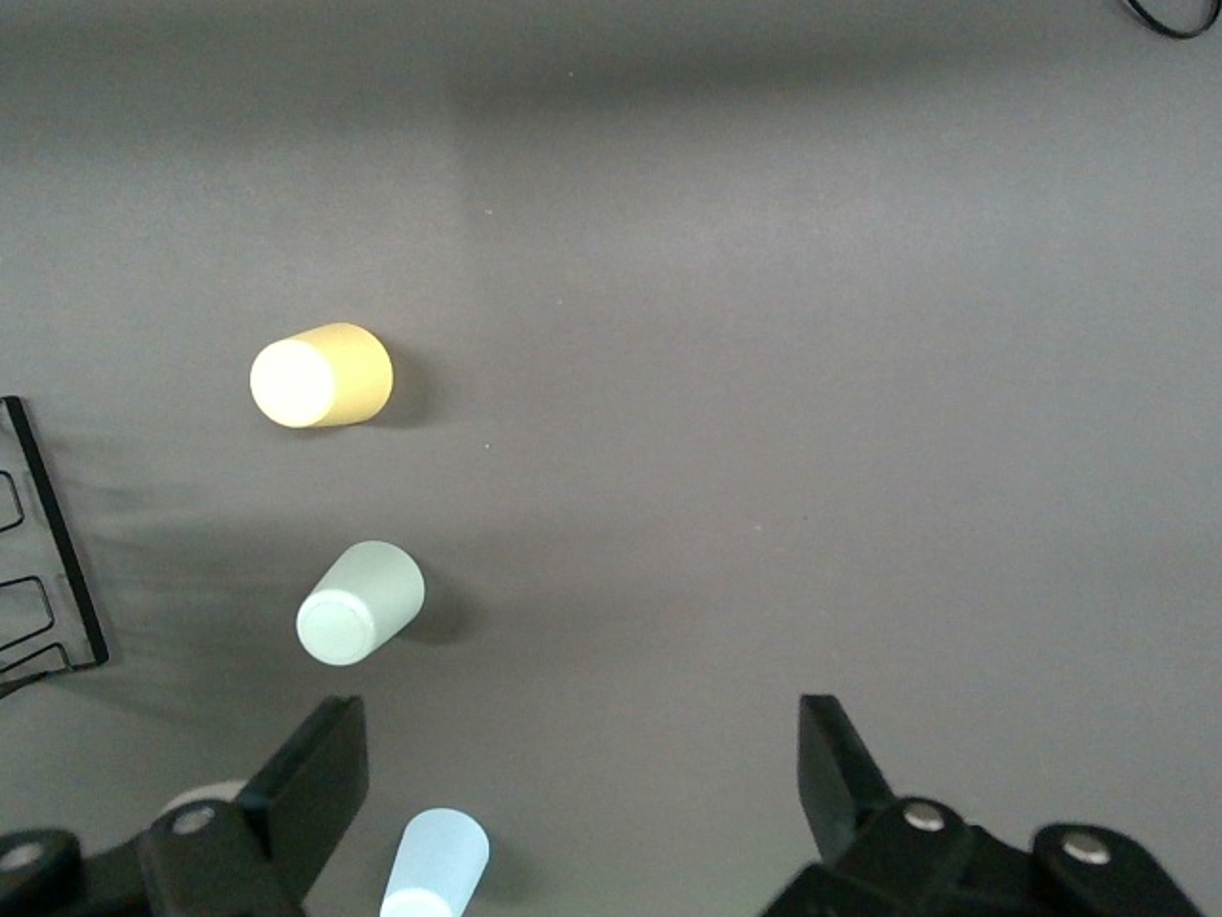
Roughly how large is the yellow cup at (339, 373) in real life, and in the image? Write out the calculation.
Real size ≈ 10.0 cm
Opposite edges: (257, 401), (387, 358)
Size in the image = √((387 - 257)² + (401 - 358)²) = 137 px
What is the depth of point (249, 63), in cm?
51.6
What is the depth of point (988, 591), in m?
0.575
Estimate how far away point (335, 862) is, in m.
0.645
